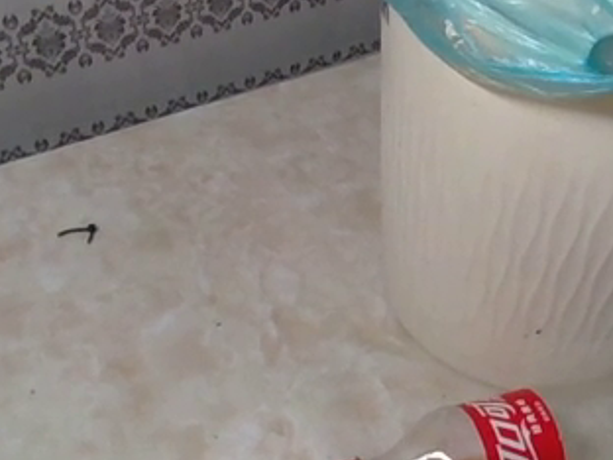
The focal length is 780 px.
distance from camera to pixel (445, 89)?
roughly 39.0 centimetres
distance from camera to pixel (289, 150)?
roughly 71.8 centimetres
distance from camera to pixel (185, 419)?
roughly 49.7 centimetres
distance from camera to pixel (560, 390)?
roughly 50.0 centimetres
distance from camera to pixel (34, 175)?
roughly 68.5 centimetres
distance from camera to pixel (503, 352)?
roughly 48.7 centimetres
